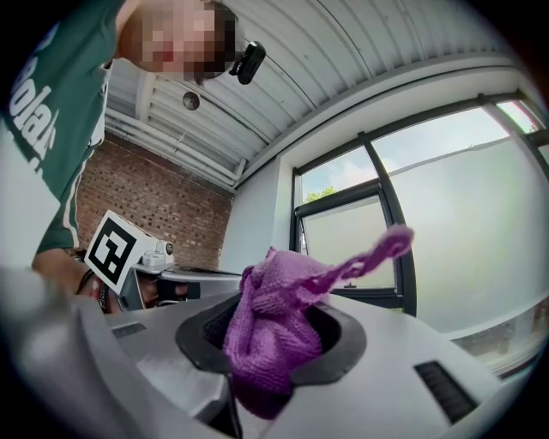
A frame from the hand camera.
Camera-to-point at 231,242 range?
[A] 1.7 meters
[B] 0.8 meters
[A]
